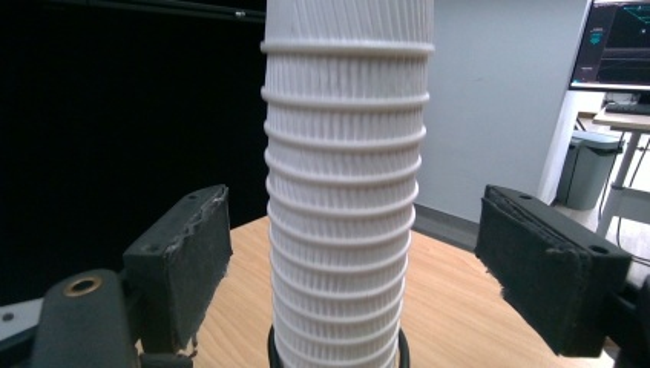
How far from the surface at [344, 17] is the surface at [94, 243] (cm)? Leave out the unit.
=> 121
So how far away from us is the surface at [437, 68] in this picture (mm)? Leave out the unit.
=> 1737
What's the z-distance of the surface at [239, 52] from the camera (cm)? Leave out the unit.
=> 122
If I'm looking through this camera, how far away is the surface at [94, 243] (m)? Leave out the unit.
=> 1.05
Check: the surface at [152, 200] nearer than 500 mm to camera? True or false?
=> false
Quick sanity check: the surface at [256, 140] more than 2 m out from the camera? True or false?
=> false
